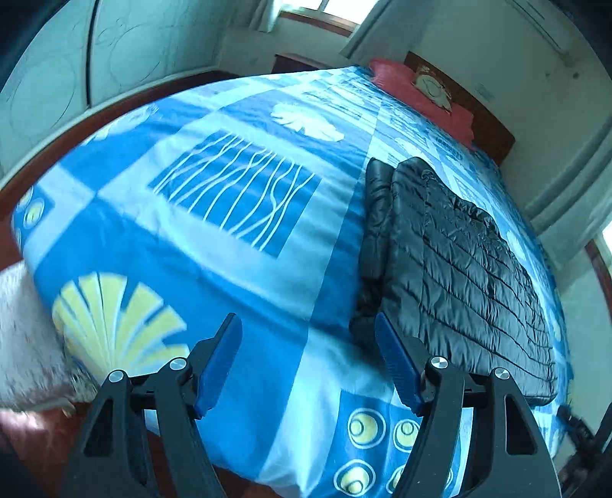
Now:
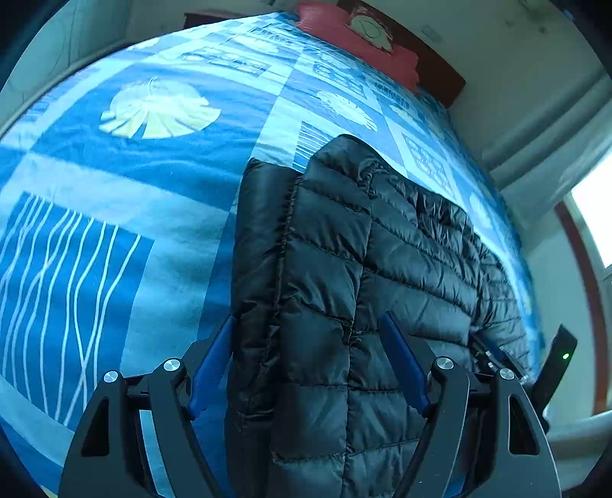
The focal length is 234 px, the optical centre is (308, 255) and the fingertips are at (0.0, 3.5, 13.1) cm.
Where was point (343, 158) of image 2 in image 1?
[415, 166]
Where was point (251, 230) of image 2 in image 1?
[377, 178]
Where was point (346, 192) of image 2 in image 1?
[416, 179]
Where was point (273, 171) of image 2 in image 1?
[382, 164]
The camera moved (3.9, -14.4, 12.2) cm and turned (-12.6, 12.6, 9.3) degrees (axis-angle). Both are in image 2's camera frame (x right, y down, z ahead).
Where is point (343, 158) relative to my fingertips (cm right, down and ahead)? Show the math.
In image 1: (415, 166)
Lens distortion: too large to triangulate
Estimated depth ≈ 16.6 cm
Right of the camera ≈ 2.7 cm
Down from the camera ≈ -7.4 cm
Offset = (right, down, depth) - fingertips = (2.7, -7.4, 16.6) - (0.0, 3.5, 13.1) = (2.7, -10.9, 3.5) cm
Between the fingers? no
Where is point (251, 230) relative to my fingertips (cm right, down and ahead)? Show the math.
In image 1: (377, 178)
Lens distortion: too large to triangulate
Estimated depth ≈ 12.4 cm
Right of the camera = (x - centre x) * depth / focal length = (251 - 308) * 12.4 / 234 = -3.0 cm
Down from the camera = (y - centre y) * depth / focal length = (230 - 255) * 12.4 / 234 = -1.3 cm
Offset = (right, down, depth) - fingertips = (-3.0, -1.3, 12.4) - (0.0, 3.5, 13.1) = (-3.0, -4.8, -0.7) cm
Between the fingers? no
